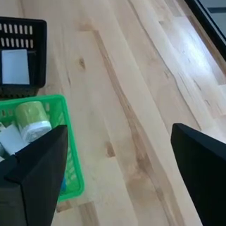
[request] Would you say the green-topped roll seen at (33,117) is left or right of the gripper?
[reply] left
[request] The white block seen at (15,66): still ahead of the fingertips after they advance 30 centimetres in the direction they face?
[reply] No
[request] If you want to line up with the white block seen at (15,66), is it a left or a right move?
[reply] left
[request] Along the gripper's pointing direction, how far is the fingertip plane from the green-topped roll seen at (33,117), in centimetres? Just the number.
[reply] 12.1
